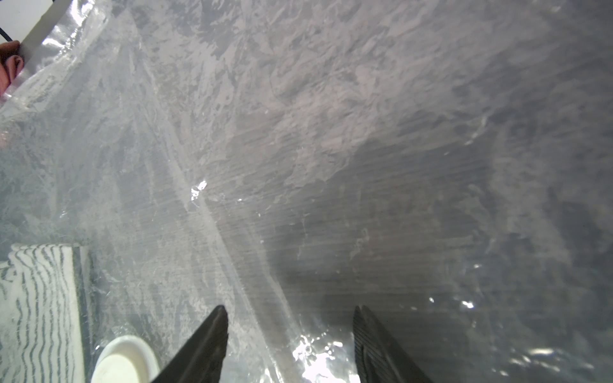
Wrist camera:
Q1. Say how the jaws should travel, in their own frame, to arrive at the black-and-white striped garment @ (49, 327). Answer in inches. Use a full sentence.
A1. It's 9.7 in left, 4.7 in down and 2.8 in forward in the gripper's frame.

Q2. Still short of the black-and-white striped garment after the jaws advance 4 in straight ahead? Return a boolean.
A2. false

